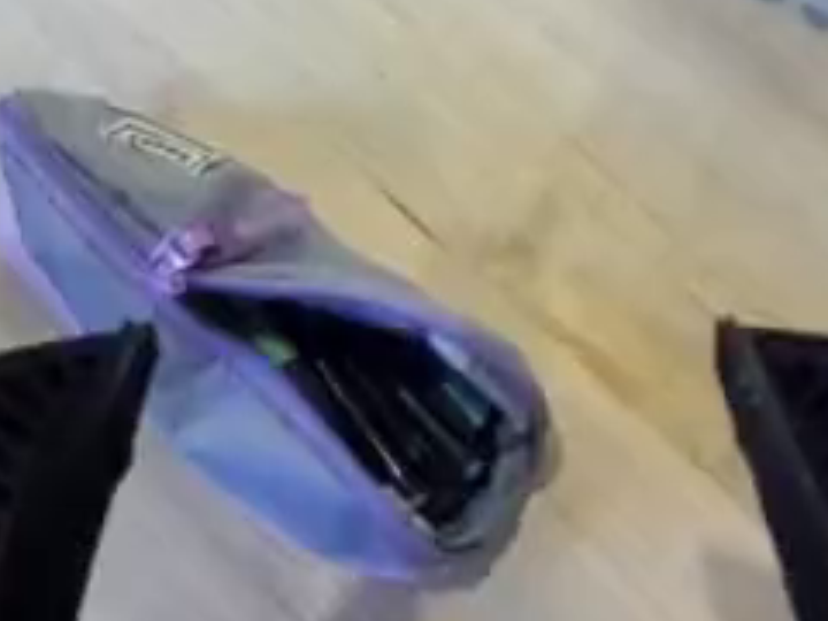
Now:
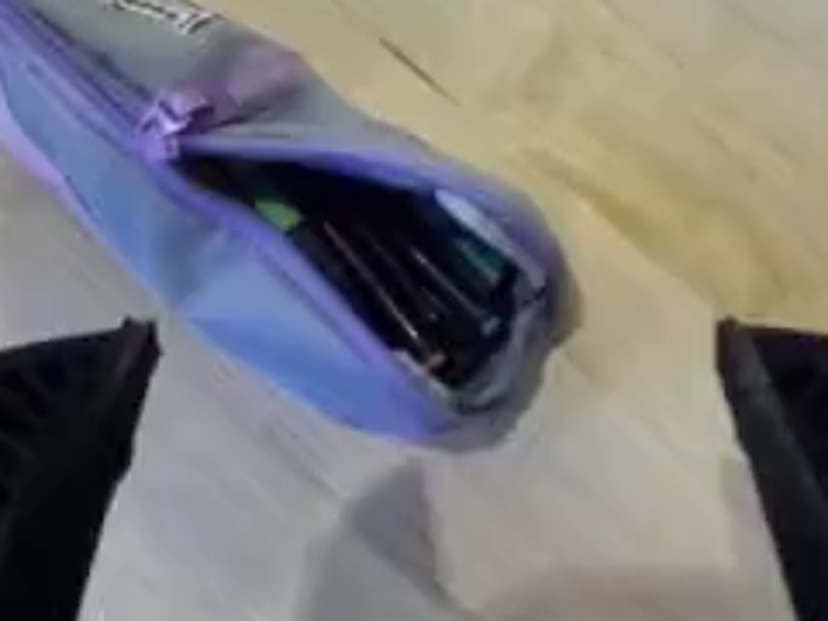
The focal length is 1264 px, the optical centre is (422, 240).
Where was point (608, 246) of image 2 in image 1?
[591, 397]
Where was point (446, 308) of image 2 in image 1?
[431, 449]
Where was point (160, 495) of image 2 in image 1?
[140, 616]
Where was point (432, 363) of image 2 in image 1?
[416, 501]
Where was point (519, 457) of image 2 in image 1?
[494, 599]
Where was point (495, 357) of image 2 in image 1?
[476, 499]
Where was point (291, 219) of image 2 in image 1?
[287, 354]
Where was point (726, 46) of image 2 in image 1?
[707, 211]
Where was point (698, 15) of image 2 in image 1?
[682, 181]
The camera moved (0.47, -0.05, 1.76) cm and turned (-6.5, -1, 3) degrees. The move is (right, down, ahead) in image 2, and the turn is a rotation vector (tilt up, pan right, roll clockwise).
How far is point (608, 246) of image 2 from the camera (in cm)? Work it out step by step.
In image 1: (591, 397)
Lens distortion: small
Corrected for the turn = (591, 397) rotated by (6.5, 1, -3) degrees = (616, 244)
Disparity in x = 616 - 608 = 8 px, too small to triangulate
Depth ≈ 44.0 cm
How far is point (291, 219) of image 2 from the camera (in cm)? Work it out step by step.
In image 1: (287, 354)
Lens distortion: small
Corrected for the turn = (287, 354) rotated by (6.5, 1, -3) degrees = (312, 217)
Disparity in x = 312 - 291 = 21 px
Pixels from centre = 312 - 422 = -110 px
Depth = (focal length · move right - pixels from centre · move ahead) / disparity = (1264 · 0.47 - (-110) · 1.76) / 21 = (594.08 - (-193.6)) / 21 = 787.68 / 21 = 37.5 cm
